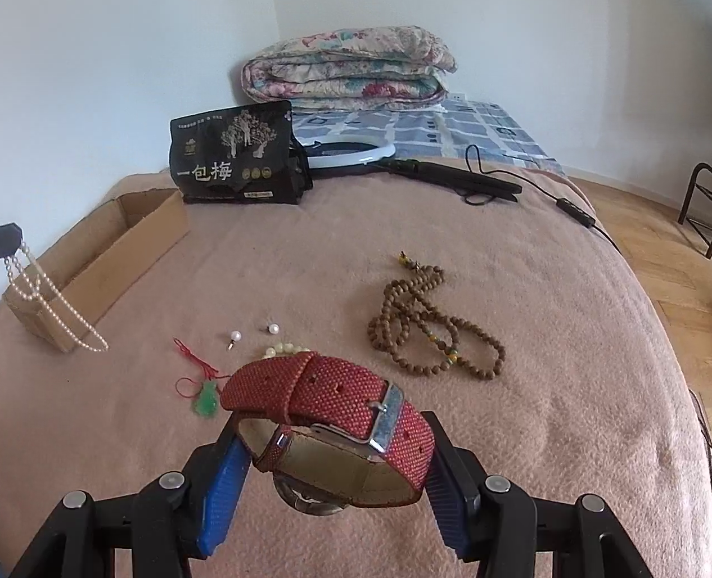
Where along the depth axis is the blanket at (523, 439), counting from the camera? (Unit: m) 0.195 metres.
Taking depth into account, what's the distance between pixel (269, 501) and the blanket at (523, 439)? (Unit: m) 0.168 metres.
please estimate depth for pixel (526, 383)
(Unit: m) 0.230 metres.
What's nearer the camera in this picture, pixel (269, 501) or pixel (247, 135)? Pixel (269, 501).
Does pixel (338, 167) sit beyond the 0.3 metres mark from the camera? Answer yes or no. Yes.
